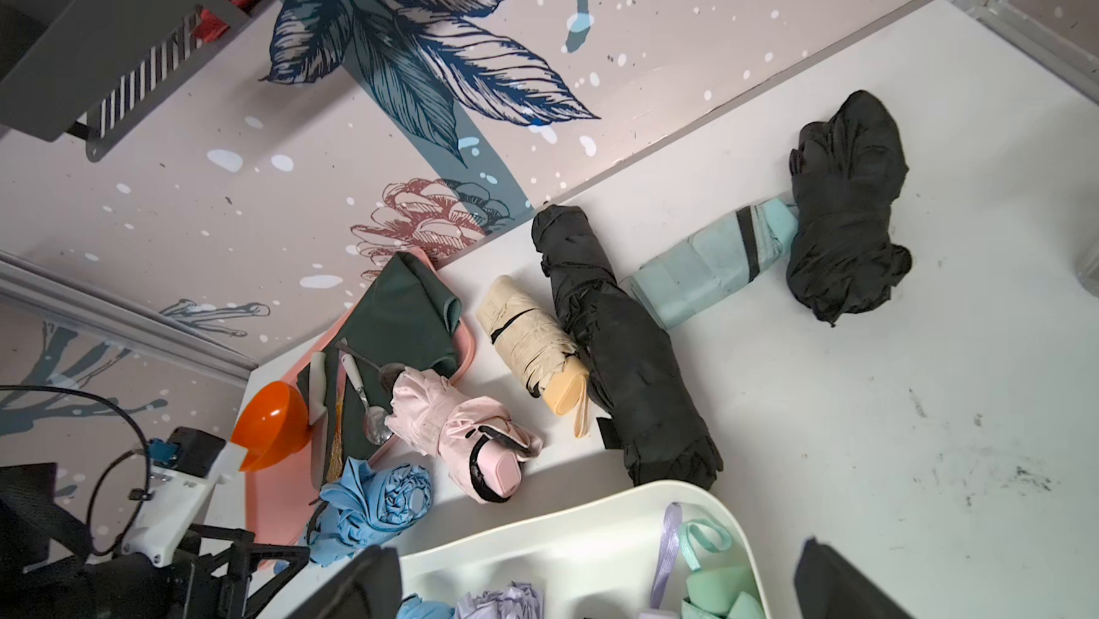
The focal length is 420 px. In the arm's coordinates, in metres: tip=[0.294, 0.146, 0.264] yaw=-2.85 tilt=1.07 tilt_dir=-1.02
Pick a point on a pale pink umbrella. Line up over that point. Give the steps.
Pale pink umbrella: at (447, 422)
Spot straight below the gripper: (739, 589)
Offset right in the image ~ -0.249 m
Offset up in the image ~ 0.130 m
Image right, in the arm's axes = (cos(yaw), sin(yaw)) = (cos(-2.85), sin(-2.85)) = (-0.958, -0.287)
Image up, in the arm's axes = (-sin(yaw), cos(yaw)) = (0.287, -0.958)
Move = offset right * image right + offset up * image up = -0.249 * (-0.958, -0.287) + 0.130 * (0.287, -0.958) = (0.276, -0.053) m
Target = tip + move = (0.294, 0.146) + (0.276, -0.053) = (0.570, 0.093) m
Distance to move = sqrt(0.276**2 + (-0.053)**2) = 0.281 m
Already lined up (within 0.02 m)? 0.281 >= 0.02, so no
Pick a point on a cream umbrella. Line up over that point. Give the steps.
Cream umbrella: at (524, 335)
Spot straight below the gripper: (739, 589)
Offset right in the image ~ -0.177 m
Offset up in the image ~ 0.211 m
Image right, in the arm's axes = (cos(yaw), sin(yaw)) = (cos(-2.85), sin(-2.85)) = (-0.958, -0.287)
Image up, in the arm's axes = (-sin(yaw), cos(yaw)) = (0.287, -0.958)
Move = offset right * image right + offset up * image up = -0.177 * (-0.958, -0.287) + 0.211 * (0.287, -0.958) = (0.230, -0.151) m
Target = tip + move = (0.294, 0.146) + (0.230, -0.151) = (0.524, -0.005) m
Distance to move = sqrt(0.230**2 + (-0.151)**2) = 0.275 m
Already lined up (within 0.02 m)? 0.275 >= 0.02, so no
